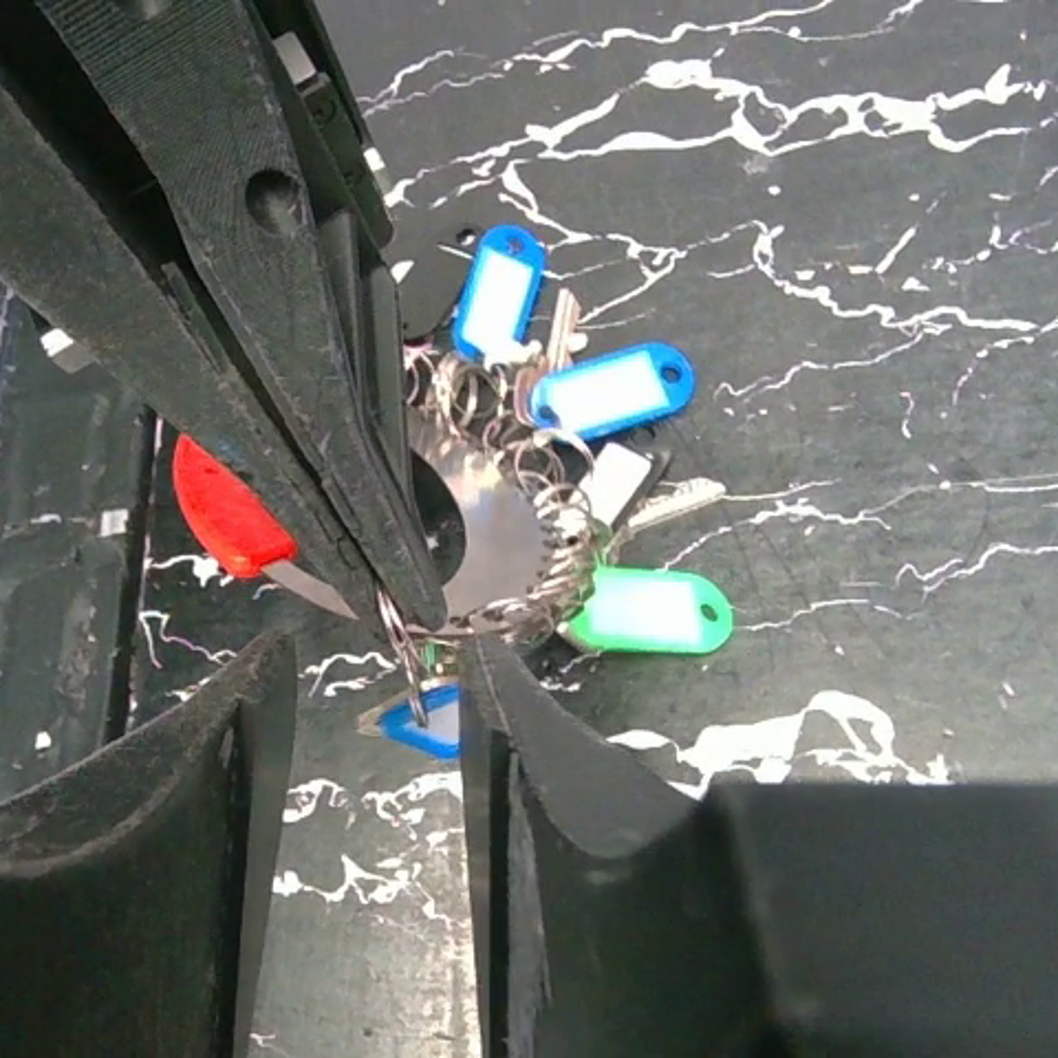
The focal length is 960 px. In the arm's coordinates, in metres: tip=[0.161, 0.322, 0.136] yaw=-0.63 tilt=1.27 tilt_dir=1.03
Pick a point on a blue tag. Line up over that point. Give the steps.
Blue tag: pixel (624, 386)
Spot straight below the gripper: (516, 767)
Gap right in the picture ≈ 0.040 m
Gap up in the picture ≈ 0.098 m
Picture right, in the arm's axes = (cos(yaw), sin(yaw)) = (cos(-0.63), sin(-0.63)) = (0.808, -0.589)
Picture up, in the arm's axes = (-sin(yaw), cos(yaw)) = (0.589, 0.808)
Move = gap right * picture right + gap up * picture up = 0.040 * (0.808, -0.589) + 0.098 * (0.589, 0.808) = (0.090, 0.056) m
New position = tip + move = (0.161, 0.322) + (0.090, 0.056) = (0.251, 0.378) m
Distance to move = sqrt(0.090^2 + 0.056^2) = 0.106 m
Lined up already (within 0.02 m)? 0.106 >= 0.02, so no
